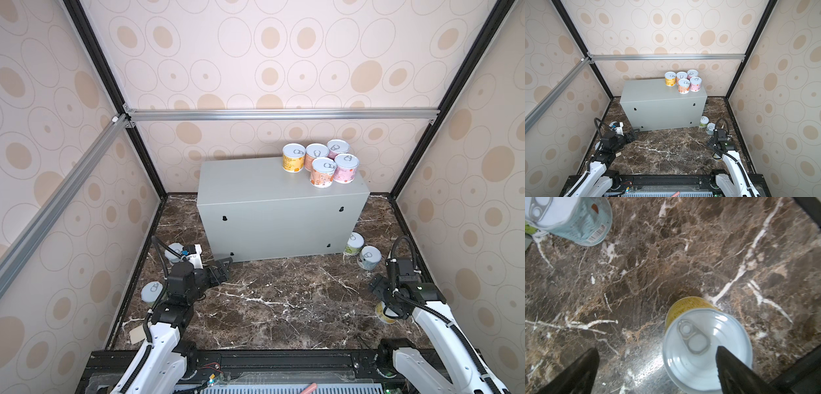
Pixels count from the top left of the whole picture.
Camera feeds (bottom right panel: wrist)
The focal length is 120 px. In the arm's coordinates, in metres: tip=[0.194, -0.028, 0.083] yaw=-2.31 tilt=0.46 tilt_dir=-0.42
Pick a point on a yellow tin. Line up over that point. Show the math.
Yellow tin: pixel (705, 345)
Going straight down, the gripper lands at: (664, 320)
Error right in the picture ≈ 0.040 m
Error up in the picture ≈ -0.001 m
Picture right, in the arm's axes = (cos(yaw), sin(yaw)) = (cos(-2.31), sin(-2.31)) = (-0.674, -0.739)
Picture up, in the arm's axes = (-sin(yaw), cos(yaw)) = (0.739, -0.674)
Move = error right × picture right + error up × picture up = 0.040 × (-0.674, -0.739) + (-0.001) × (0.739, -0.674) = (-0.028, -0.029) m
Target = tip + move = (0.194, -0.028) + (-0.028, -0.029) = (0.166, -0.057) m
Length of the move = √((-0.028)² + (-0.029)²) = 0.040 m
Lined up already (within 0.02 m)? 0.040 ≥ 0.02, so no
